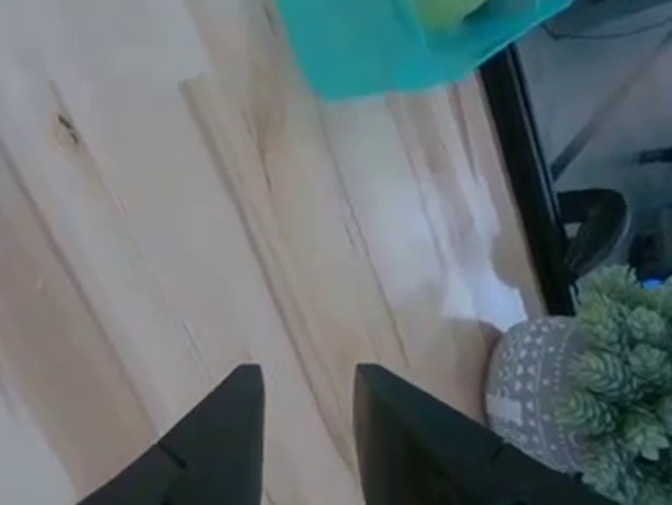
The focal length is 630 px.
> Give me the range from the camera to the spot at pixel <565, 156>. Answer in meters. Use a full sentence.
The camera sees the spot at pixel <565, 156> at a depth of 2.529 m.
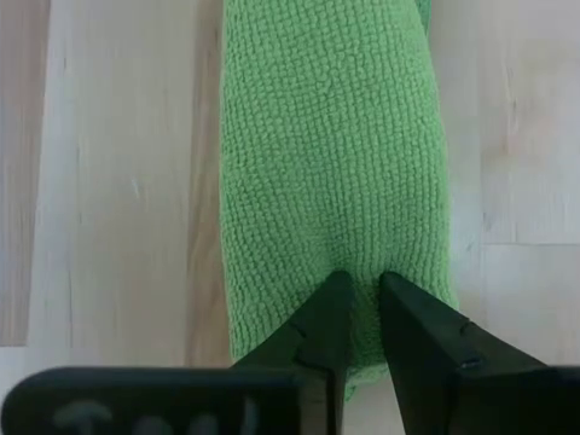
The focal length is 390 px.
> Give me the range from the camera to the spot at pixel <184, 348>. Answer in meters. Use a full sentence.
The camera sees the spot at pixel <184, 348> at a depth of 0.111 m.
